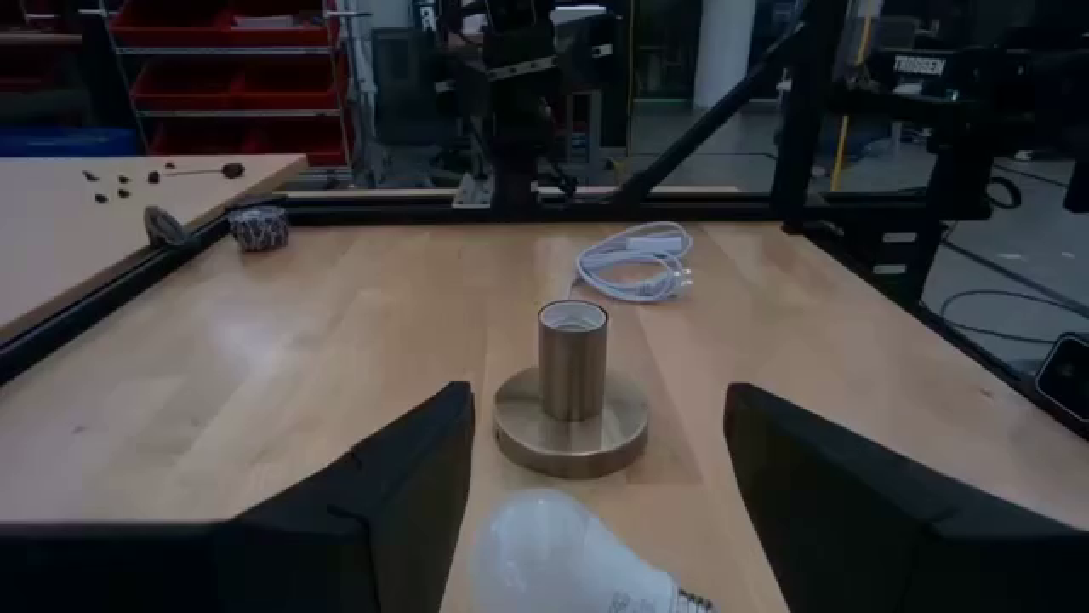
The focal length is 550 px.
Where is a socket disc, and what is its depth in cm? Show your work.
Location: (572, 450)
Edges: (496, 420), (647, 427)
Span in the image = √((647 - 496)² + (427 - 420)²) = 151 px
Physical span ≈ 9.1 cm
Distance from the camera = focal length × physical span / span in the image = 550 × 9.1 / 151 = 33.1 cm
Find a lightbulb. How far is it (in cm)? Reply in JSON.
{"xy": [553, 564], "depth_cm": 21.6}
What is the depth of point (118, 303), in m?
0.51
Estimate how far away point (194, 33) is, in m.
2.62
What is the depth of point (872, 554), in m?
0.07
